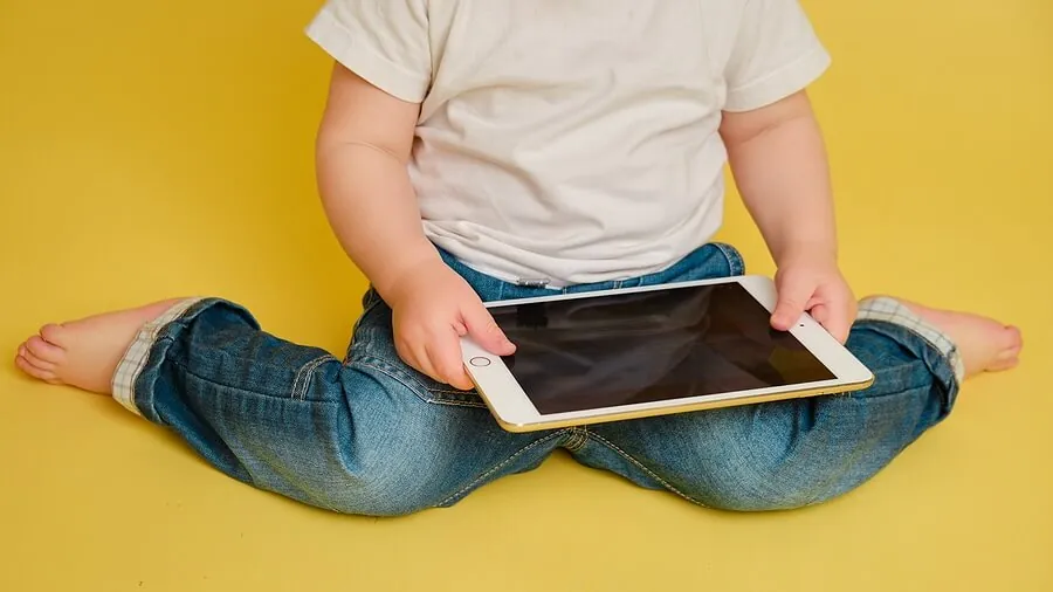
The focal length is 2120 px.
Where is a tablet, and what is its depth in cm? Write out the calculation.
Pixel: (652, 353)
Edge pixels: (466, 364), (866, 367)
Span in the image = √((866 − 466)² + (367 − 364)²) = 400 px
Actual span ≈ 21.6 cm
Distance = focal length × actual span / span in the image = 2120 × 21.6 / 400 = 114.5 cm
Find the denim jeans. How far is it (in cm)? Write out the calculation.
Pixel: (466, 449)
Edge pixels: (121, 397), (940, 420)
Span in the image = √((940 − 121)² + (420 − 397)²) = 819 px
Actual span ≈ 46.9 cm
Distance = focal length × actual span / span in the image = 2120 × 46.9 / 819 = 121.4 cm
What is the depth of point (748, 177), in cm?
131.6
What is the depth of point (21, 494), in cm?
119.7
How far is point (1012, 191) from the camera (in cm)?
162.0
